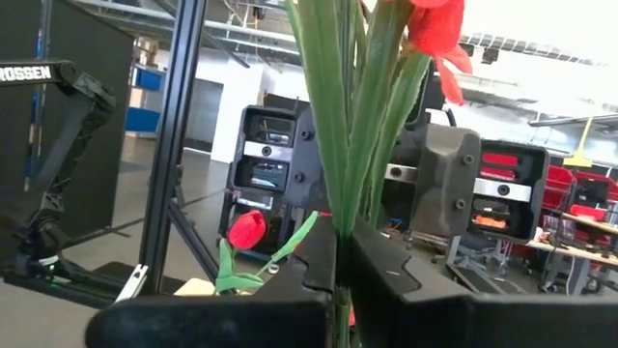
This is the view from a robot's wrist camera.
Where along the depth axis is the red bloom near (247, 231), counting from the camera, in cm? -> 31.8 centimeters
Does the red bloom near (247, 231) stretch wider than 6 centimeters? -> no
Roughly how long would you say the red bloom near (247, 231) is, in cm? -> 4.4 centimeters
